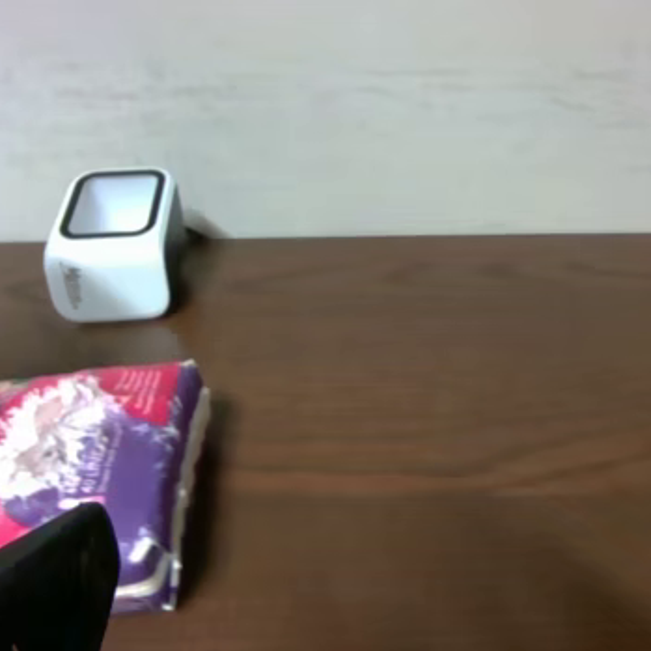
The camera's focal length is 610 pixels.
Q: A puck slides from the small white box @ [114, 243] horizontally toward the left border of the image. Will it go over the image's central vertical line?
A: no
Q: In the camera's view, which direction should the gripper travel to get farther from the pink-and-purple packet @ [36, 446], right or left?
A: right
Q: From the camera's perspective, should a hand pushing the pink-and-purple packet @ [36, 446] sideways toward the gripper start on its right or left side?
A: left
